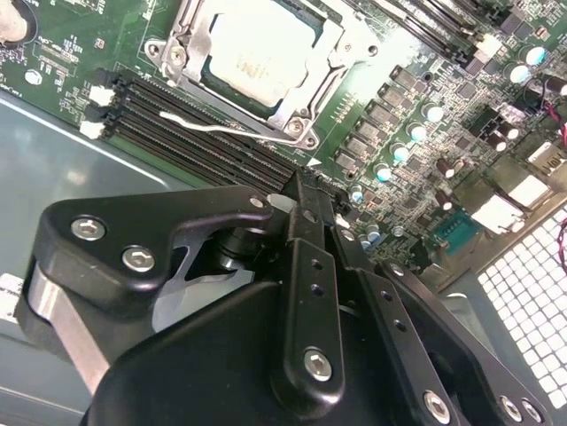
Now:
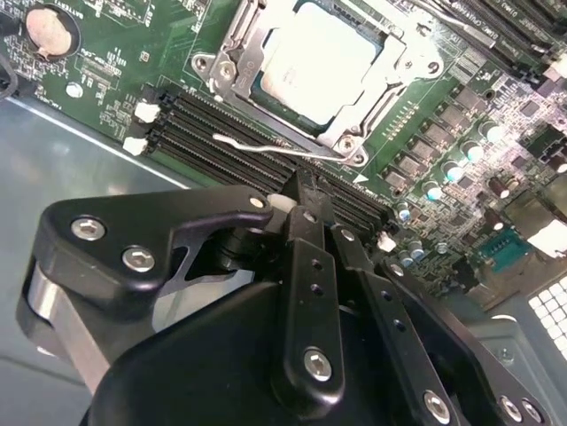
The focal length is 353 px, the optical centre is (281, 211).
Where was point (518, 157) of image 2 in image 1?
[461, 138]
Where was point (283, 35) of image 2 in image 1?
[227, 21]
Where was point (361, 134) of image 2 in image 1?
[310, 116]
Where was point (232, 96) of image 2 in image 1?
[185, 81]
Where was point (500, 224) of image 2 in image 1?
[449, 204]
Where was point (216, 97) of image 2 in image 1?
[169, 82]
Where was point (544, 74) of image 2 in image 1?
[474, 55]
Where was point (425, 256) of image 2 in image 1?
[383, 240]
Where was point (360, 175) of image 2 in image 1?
[313, 158]
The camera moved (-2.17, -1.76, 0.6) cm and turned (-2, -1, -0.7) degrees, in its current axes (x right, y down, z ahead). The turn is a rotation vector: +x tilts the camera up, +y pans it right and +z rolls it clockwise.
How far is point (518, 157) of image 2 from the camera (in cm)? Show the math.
In image 1: (461, 138)
Lens distortion: small
Without the rotation = (461, 138) rotated by (2, 1, 0.7) degrees = (471, 127)
Shift in x = 471 - 518 = -47 px
Pixels from centre = 471 - 281 = 190 px
Depth = (focal length · move right - pixels from centre · move ahead) / shift = (353 · (-2.17) - 190 · 0.6) / (-47) = (-766.01 - 114) / (-47) = -880.01 / (-47) = 18.7 cm
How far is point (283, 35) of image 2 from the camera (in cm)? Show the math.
In image 1: (227, 21)
Lens distortion: small
Without the rotation = (227, 21) rotated by (2, 1, 0.7) degrees = (235, 5)
Shift in x = 235 - 283 = -48 px
Pixels from centre = 235 - 281 = -46 px
Depth = (focal length · move right - pixels from centre · move ahead) / shift = (353 · (-2.17) - (-46) · 0.6) / (-48) = (-766.01 - (-27.6)) / (-48) = -738.41 / (-48) = 15.4 cm
